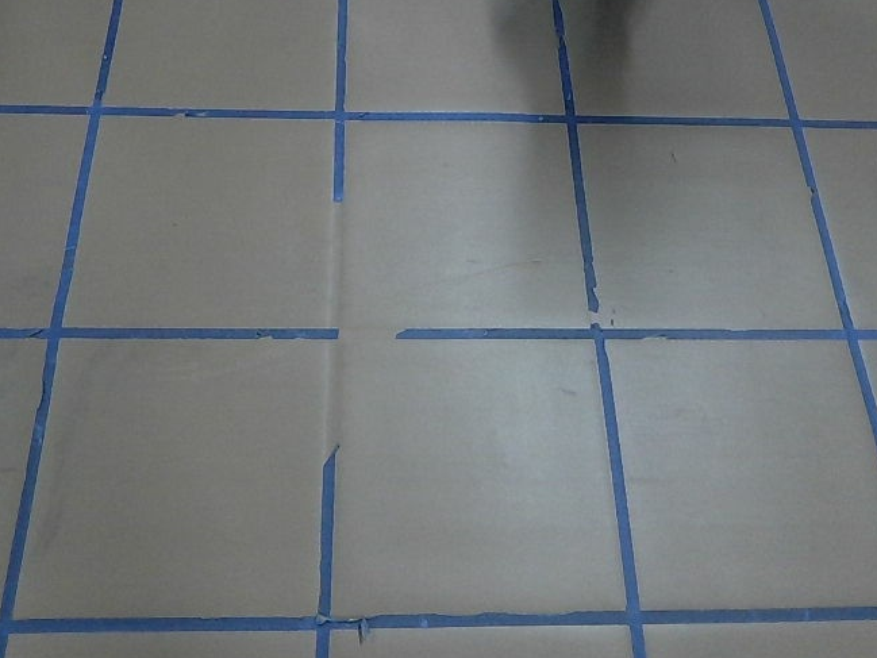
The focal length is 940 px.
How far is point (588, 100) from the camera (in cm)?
99.4
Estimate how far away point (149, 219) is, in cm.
90.1
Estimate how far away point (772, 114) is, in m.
0.994
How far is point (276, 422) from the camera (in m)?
0.809
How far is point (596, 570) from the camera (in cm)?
76.3
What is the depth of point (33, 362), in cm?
82.7
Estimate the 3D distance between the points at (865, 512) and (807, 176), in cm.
32.9
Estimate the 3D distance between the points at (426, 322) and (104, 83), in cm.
42.5
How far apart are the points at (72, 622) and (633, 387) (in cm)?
49.8
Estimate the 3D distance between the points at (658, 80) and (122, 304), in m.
0.595
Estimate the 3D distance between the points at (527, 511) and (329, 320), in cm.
23.9
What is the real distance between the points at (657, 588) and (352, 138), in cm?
49.4
